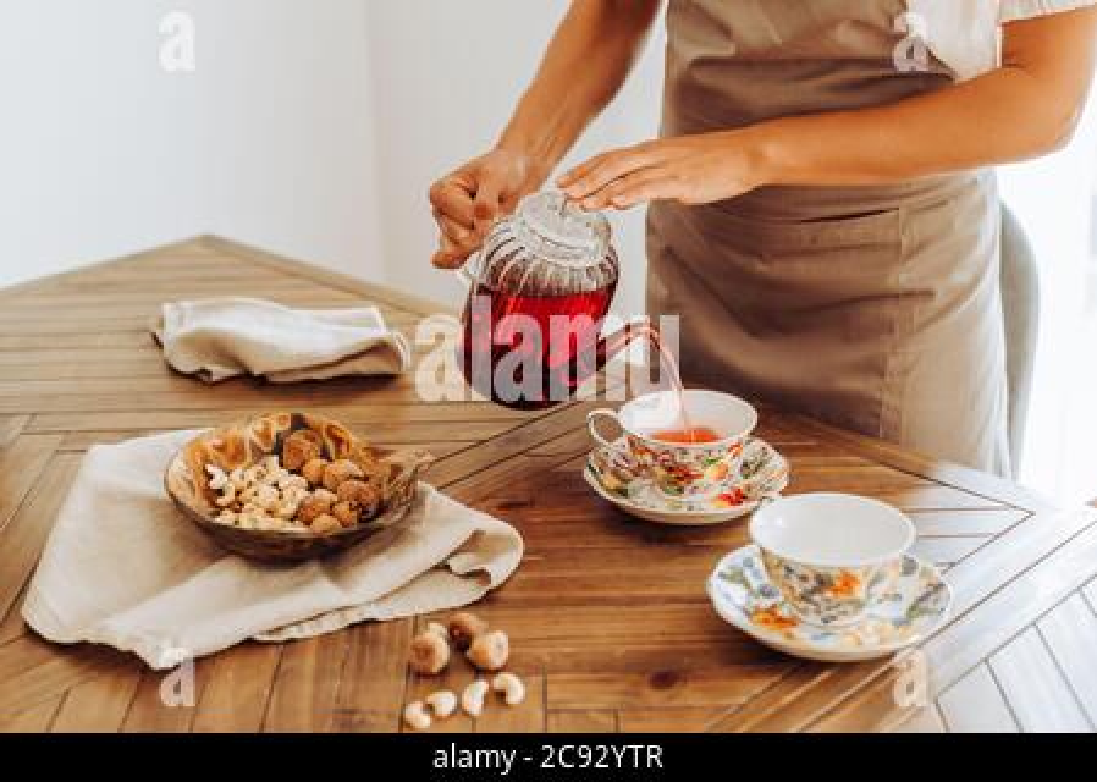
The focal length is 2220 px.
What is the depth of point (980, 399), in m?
1.795
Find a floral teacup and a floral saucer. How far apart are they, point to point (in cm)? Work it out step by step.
Floral teacup: pixel (831, 553), depth ≈ 135.7 cm
Floral saucer: pixel (829, 643), depth ≈ 130.1 cm
Gap in the image plane ≈ 5.0 cm
Depth gap = 135.7 - 130.1 = 5.6 cm
Distance = √(gap in the image plane² + depth gap²) = √(5.0² + 5.6²) = 7.5 cm
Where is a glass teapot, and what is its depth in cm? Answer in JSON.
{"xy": [541, 304], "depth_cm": 146.6}
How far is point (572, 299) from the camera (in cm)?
146.7
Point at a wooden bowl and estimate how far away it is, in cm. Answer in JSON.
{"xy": [265, 445], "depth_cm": 150.2}
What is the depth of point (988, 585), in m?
1.377
